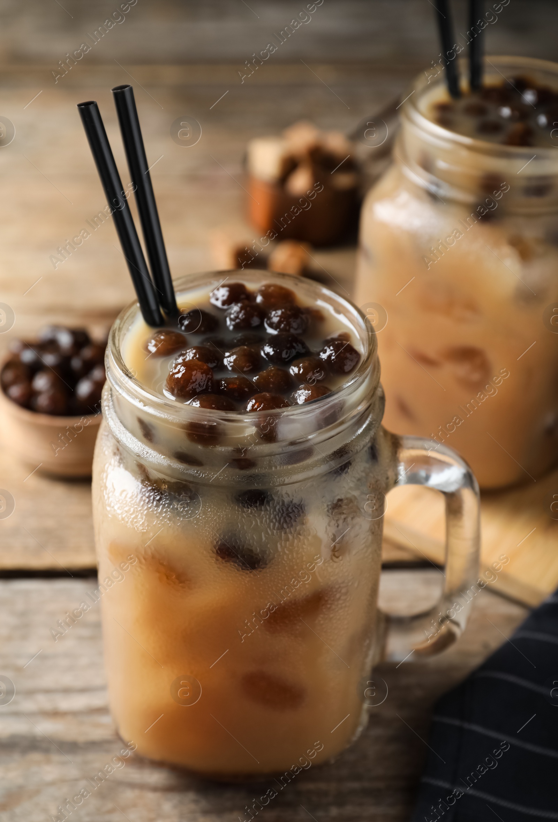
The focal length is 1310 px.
The distance between the lens and the glass rim of jar at column 236, row 416 is 33.0 centimetres.
From the lens, the glass handle of mug at column 457, row 548 is about 39.5 centimetres away.
Looking at point column 533, row 262 and the mason jar mug at column 257, row 562, what sits nearer the lens is the mason jar mug at column 257, row 562.
